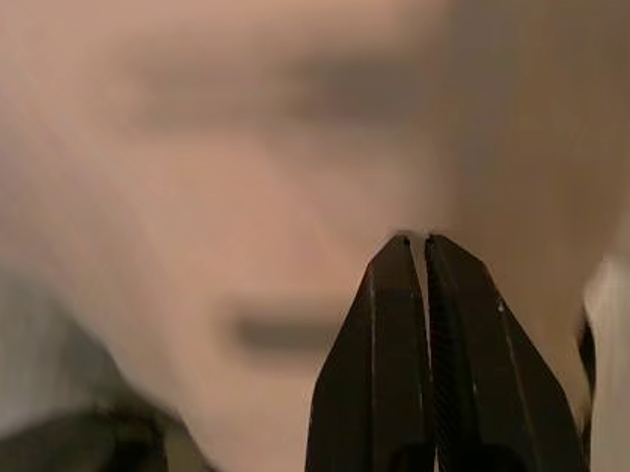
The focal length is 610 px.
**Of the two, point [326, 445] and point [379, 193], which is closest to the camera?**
point [326, 445]

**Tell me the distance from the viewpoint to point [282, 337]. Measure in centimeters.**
13.0 centimetres

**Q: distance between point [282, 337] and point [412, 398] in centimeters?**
6.2 centimetres

